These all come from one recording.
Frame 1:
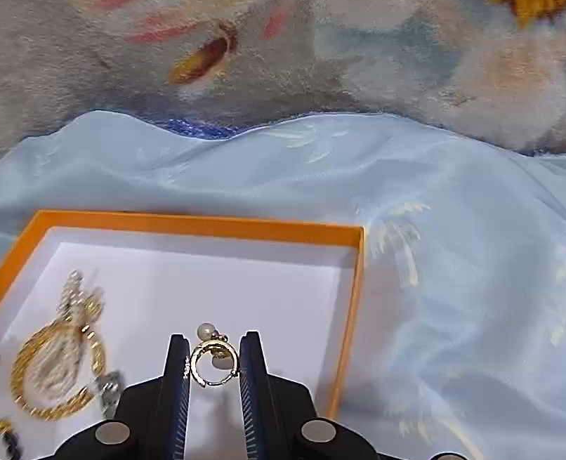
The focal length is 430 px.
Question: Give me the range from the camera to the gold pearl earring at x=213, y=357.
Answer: The gold pearl earring at x=213, y=357 sits about 12.9 cm away.

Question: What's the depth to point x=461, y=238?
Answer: That's 19.9 cm.

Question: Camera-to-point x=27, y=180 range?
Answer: The camera is 26.2 cm from point x=27, y=180.

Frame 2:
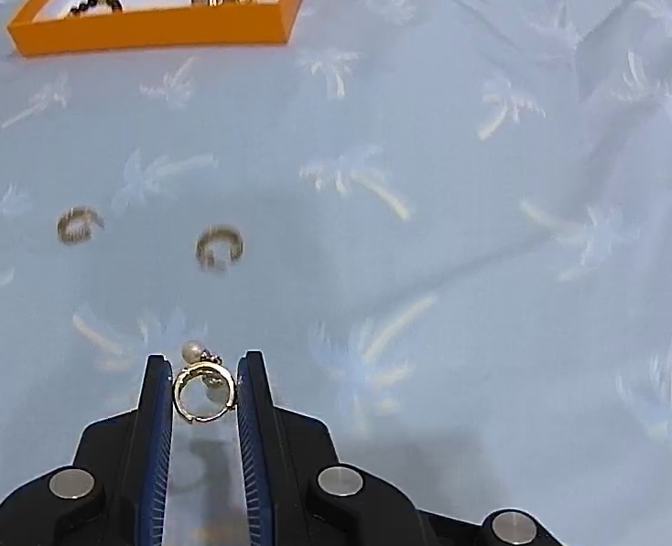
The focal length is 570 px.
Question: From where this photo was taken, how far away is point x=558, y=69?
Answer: I'd say 29.0 cm.

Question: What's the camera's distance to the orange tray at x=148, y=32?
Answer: Somewhere near 32.2 cm.

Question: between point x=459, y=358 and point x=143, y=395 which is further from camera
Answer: I'd go with point x=459, y=358.

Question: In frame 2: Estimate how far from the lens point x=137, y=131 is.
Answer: It's about 27.0 cm away.

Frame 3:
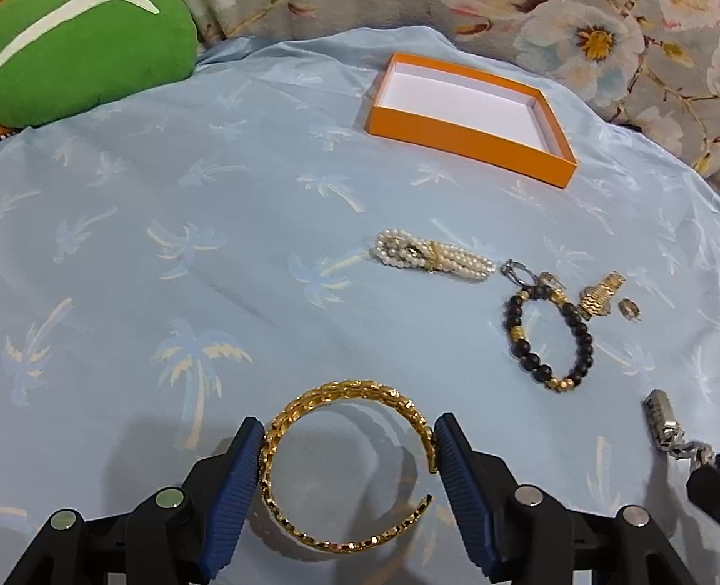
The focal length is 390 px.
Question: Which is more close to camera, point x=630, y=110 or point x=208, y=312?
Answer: Point x=208, y=312, it seems.

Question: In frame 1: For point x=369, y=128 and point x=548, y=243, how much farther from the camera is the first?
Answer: My estimate is 5.6 cm.

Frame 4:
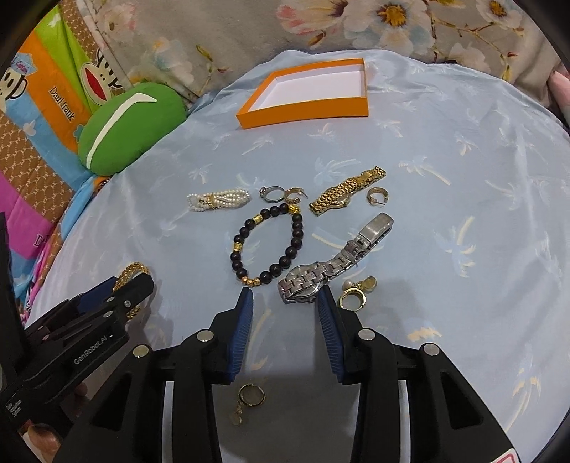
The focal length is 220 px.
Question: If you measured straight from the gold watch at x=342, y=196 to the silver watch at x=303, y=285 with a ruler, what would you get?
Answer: It comes to 8.1 cm.

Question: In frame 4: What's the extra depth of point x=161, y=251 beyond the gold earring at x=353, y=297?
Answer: Estimated 7.1 cm.

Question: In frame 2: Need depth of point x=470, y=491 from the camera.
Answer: Close to 15.0 cm.

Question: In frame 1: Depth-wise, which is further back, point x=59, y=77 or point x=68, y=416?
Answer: I'd go with point x=59, y=77.

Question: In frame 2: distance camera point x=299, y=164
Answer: I'd estimate 24.6 cm.

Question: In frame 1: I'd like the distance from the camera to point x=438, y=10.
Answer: Estimated at 20.0 cm.

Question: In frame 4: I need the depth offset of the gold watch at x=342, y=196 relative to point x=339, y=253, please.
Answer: 2.9 cm more distance.

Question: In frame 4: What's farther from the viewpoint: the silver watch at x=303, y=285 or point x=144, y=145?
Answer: Point x=144, y=145 lies farther out.

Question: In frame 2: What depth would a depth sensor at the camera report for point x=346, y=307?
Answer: I'd say 19.4 cm.

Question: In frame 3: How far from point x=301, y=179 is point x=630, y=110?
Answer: About 63.4 cm.

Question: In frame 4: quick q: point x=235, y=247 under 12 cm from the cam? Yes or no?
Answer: No

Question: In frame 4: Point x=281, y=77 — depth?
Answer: 40.1 cm, roughly.

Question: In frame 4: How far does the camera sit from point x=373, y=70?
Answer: Looks like 31.8 cm.

